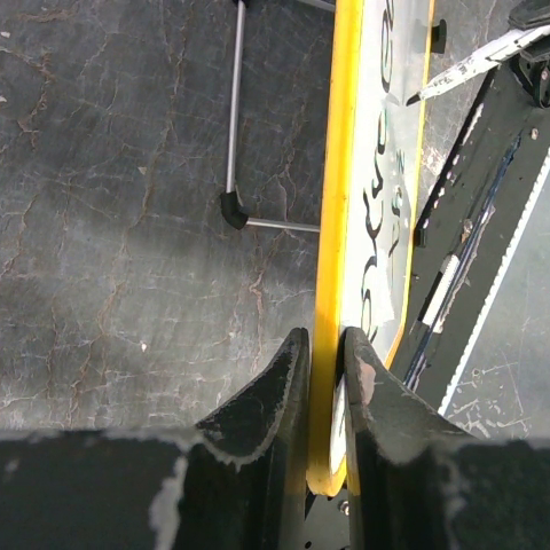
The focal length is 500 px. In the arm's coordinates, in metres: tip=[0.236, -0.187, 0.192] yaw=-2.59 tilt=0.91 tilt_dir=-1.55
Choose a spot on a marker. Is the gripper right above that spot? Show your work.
Marker: at (515, 40)
Where the gripper would land: (160, 273)
Gap right in the picture ~ 0.110 m
Gap up in the picture ~ 0.110 m
Picture right, in the arm's axes = (cos(yaw), sin(yaw)) = (cos(-2.59), sin(-2.59)) = (-0.852, -0.524)
Picture up, in the arm's axes = (-sin(yaw), cos(yaw)) = (0.524, -0.852)
Move = gap right * picture right + gap up * picture up = 0.110 * (-0.852, -0.524) + 0.110 * (0.524, -0.852) = (-0.036, -0.151) m
Target = tip + move = (0.236, -0.187) + (-0.036, -0.151) = (0.200, -0.338) m
Distance to move = sqrt((-0.036)**2 + (-0.151)**2) = 0.155 m
Lined up (within 0.02 m)? 0.155 >= 0.02, so no
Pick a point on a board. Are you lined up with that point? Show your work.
Board: at (355, 188)
Where the gripper would land: (160, 273)
Gap right in the picture ~ -0.002 m
Gap up in the picture ~ 0.044 m
Picture right, in the arm's axes = (cos(yaw), sin(yaw)) = (cos(-2.59), sin(-2.59)) = (-0.852, -0.524)
Picture up, in the arm's axes = (-sin(yaw), cos(yaw)) = (0.524, -0.852)
Move = gap right * picture right + gap up * picture up = -0.002 * (-0.852, -0.524) + 0.044 * (0.524, -0.852) = (0.025, -0.036) m
Target = tip + move = (0.236, -0.187) + (0.025, -0.036) = (0.261, -0.223) m
Distance to move = sqrt(0.025**2 + (-0.036)**2) = 0.044 m
Lined up (within 0.02 m)? 0.044 >= 0.02, so no
